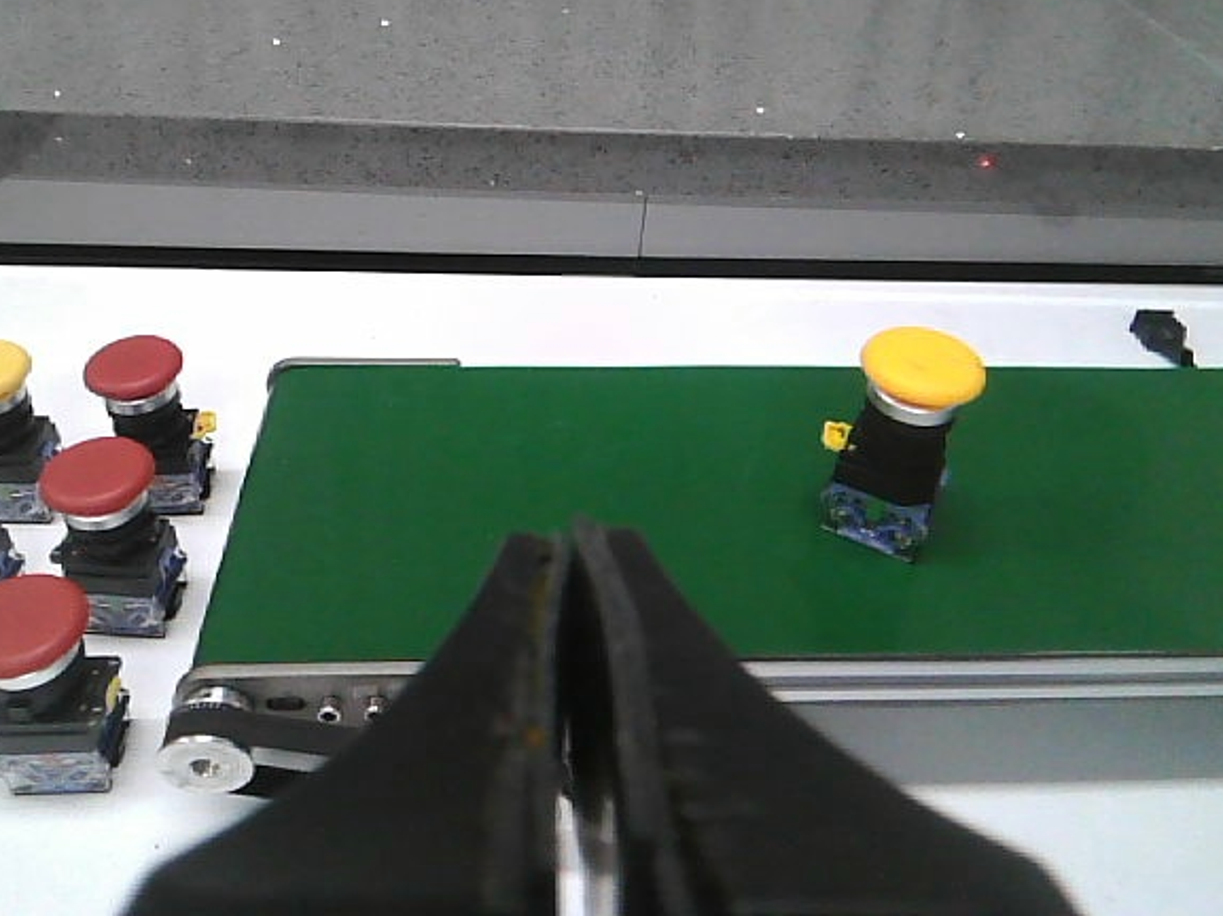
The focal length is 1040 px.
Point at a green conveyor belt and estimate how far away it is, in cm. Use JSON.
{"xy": [1086, 529], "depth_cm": 37.5}
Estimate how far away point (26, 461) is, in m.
0.43
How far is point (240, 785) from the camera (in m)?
0.31
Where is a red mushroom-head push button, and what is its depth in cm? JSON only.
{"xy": [18, 635], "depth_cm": 31.6}
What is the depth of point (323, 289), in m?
0.60
